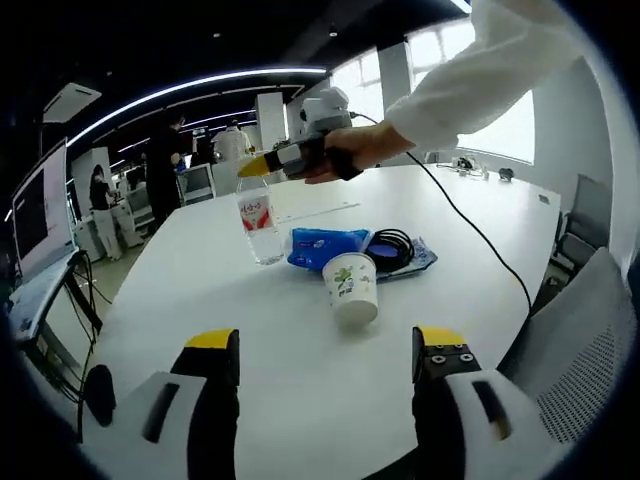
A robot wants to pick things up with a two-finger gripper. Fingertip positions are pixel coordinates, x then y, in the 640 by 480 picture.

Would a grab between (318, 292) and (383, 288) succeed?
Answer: Yes

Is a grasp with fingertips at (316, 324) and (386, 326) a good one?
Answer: No

